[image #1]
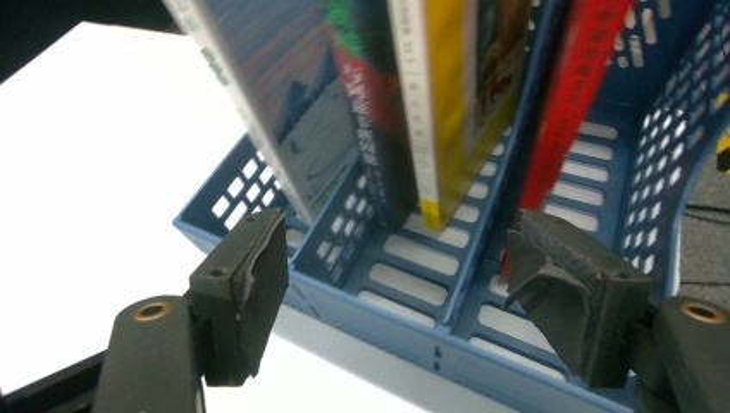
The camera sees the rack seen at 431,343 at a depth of 176 millimeters.
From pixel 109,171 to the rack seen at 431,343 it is 378 millimeters.
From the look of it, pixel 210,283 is 67 millimeters from the camera.
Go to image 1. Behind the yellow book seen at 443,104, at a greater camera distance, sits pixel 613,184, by 87 millimeters.
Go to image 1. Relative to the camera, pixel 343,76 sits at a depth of 178 millimeters.
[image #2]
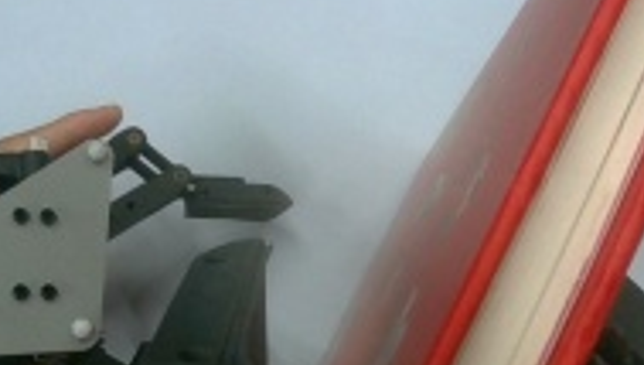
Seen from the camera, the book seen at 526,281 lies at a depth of 69 millimeters.
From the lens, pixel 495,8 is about 335 millimeters away.
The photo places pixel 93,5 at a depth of 395 millimeters.
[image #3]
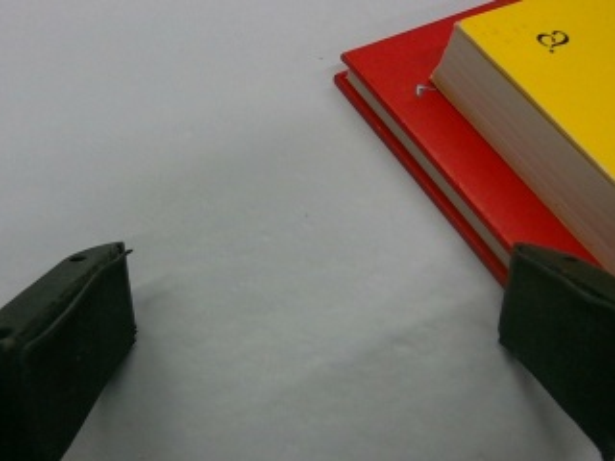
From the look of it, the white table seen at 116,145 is 119 millimeters from the camera.
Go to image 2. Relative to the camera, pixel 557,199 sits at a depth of 70 millimeters.
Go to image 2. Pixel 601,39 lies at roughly 74 millimeters from the camera.
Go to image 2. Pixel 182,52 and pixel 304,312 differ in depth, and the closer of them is pixel 304,312.
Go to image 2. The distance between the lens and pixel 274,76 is 353 millimeters.
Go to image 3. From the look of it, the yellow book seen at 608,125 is 95 millimeters from the camera.
